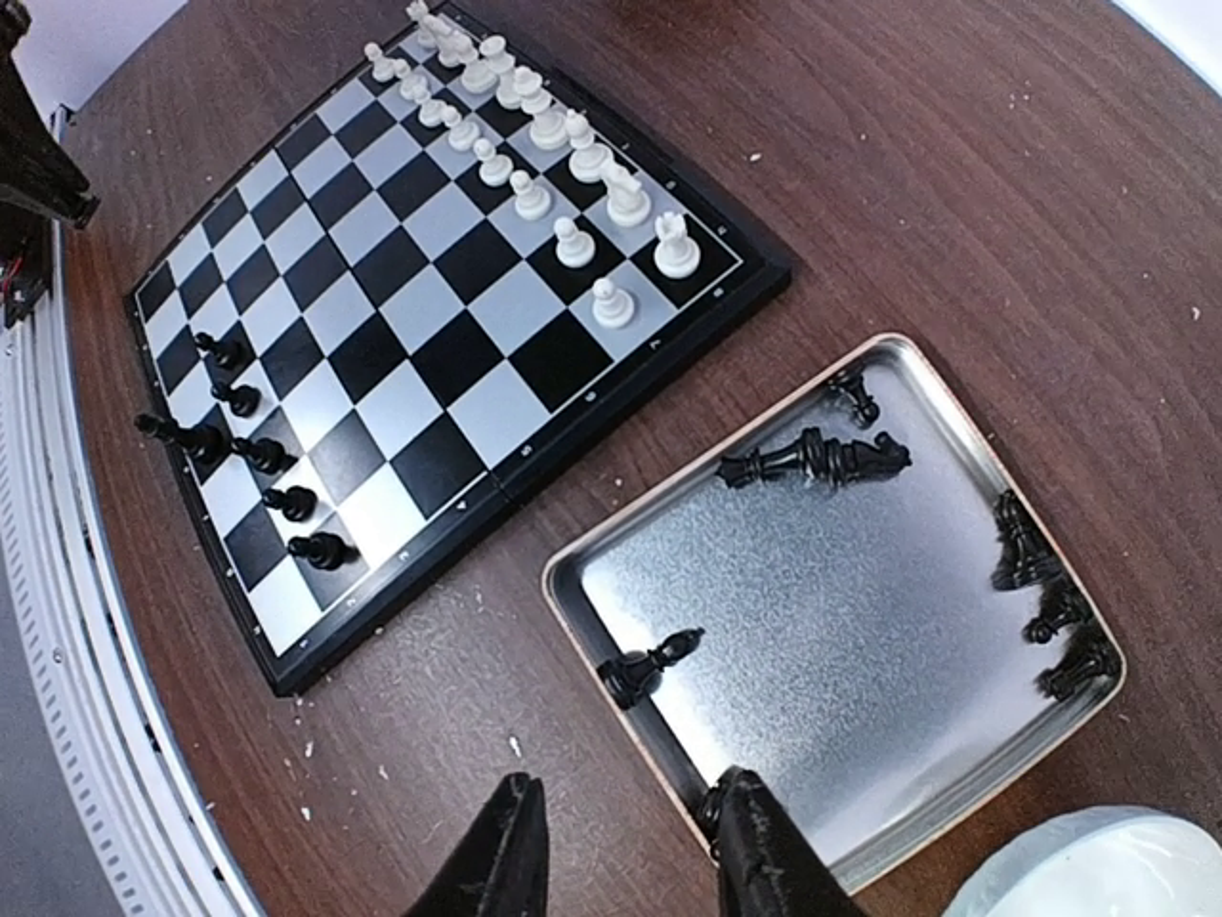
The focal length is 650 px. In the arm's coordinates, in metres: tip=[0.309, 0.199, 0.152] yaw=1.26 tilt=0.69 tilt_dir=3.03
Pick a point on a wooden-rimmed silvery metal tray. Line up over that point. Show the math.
Wooden-rimmed silvery metal tray: at (863, 669)
Going straight down, the gripper lands at: (695, 700)
Error right in the image ≈ 0.063 m
Error up in the image ≈ 0.008 m
Image right, in the arm's axes = (cos(yaw), sin(yaw)) = (cos(1.26), sin(1.26)) = (0.306, 0.952)
Image up, in the arm's axes = (-sin(yaw), cos(yaw)) = (-0.952, 0.306)
Move = error right × image right + error up × image up = 0.063 × (0.306, 0.952) + 0.008 × (-0.952, 0.306) = (0.012, 0.062) m
Goal = tip + move = (0.309, 0.199) + (0.012, 0.062) = (0.321, 0.261) m
Length of the move = √(0.012² + 0.062²) = 0.063 m
Lined up to begin with (within 0.02 m)? 0.063 ≥ 0.02, so no
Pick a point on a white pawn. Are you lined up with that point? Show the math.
White pawn: at (531, 199)
Going straight down, the gripper lands at: (695, 700)
Error right in the image ≈ -0.057 m
Error up in the image ≈ 0.199 m
Image right, in the arm's axes = (cos(yaw), sin(yaw)) = (cos(1.26), sin(1.26)) = (0.306, 0.952)
Image up, in the arm's axes = (-sin(yaw), cos(yaw)) = (-0.952, 0.306)
Move = error right × image right + error up × image up = -0.057 × (0.306, 0.952) + 0.199 × (-0.952, 0.306) = (-0.207, 0.007) m
Goal = tip + move = (0.309, 0.199) + (-0.207, 0.007) = (0.102, 0.206) m
Length of the move = √((-0.207)² + 0.007²) = 0.207 m
Lined up (within 0.02 m)? 0.207 ≥ 0.02, so no
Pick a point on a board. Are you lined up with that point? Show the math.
Board: at (434, 367)
Going straight down, the gripper lands at: (695, 700)
Error right in the image ≈ -0.100 m
Error up in the image ≈ 0.132 m
Image right, in the arm's axes = (cos(yaw), sin(yaw)) = (cos(1.26), sin(1.26)) = (0.306, 0.952)
Image up, in the arm's axes = (-sin(yaw), cos(yaw)) = (-0.952, 0.306)
Move = error right × image right + error up × image up = -0.100 × (0.306, 0.952) + 0.132 × (-0.952, 0.306) = (-0.156, -0.055) m
Goal = tip + move = (0.309, 0.199) + (-0.156, -0.055) = (0.153, 0.144) m
Length of the move = √((-0.156)² + (-0.055)²) = 0.165 m
Lined up (within 0.02 m)? 0.165 ≥ 0.02, so no
